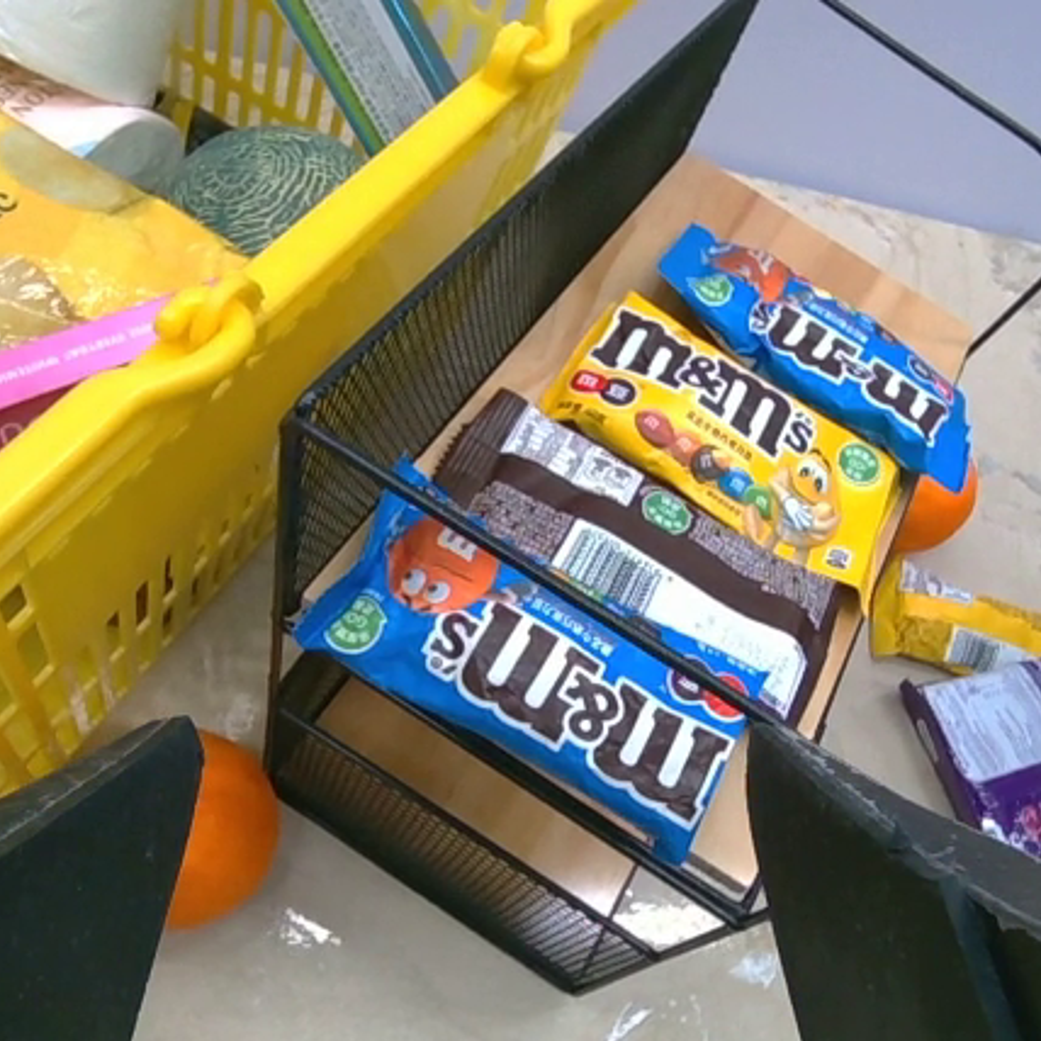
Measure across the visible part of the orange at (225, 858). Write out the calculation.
Actual size ~ 6.1 cm
Edges: (215, 919), (245, 751)
Size in the image = sqrt((245 - 215)**2 + (919 - 751)**2) = 171 px
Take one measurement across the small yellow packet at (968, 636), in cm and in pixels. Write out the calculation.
Actual size ~ 4.7 cm
Edges: (955, 672), (984, 597)
Size in the image = sqrt((984 - 955)**2 + (672 - 597)**2) = 80 px
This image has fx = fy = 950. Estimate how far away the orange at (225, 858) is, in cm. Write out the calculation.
Depth = focal length * actual size / size in the image = 950 * 6.1 / 171 = 33.9 cm
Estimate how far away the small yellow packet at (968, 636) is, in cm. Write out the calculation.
Depth = focal length * actual size / size in the image = 950 * 4.7 / 80 = 55.8 cm
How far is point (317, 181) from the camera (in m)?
0.393
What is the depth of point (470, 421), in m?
0.303
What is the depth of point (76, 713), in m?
0.338
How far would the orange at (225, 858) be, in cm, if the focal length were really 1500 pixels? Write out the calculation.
Depth = focal length * actual size / size in the image = 1500 * 6.1 / 171 = 53.5 cm
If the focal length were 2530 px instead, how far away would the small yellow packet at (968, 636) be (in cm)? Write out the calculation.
Depth = focal length * actual size / size in the image = 2530 * 4.7 / 80 = 148.6 cm
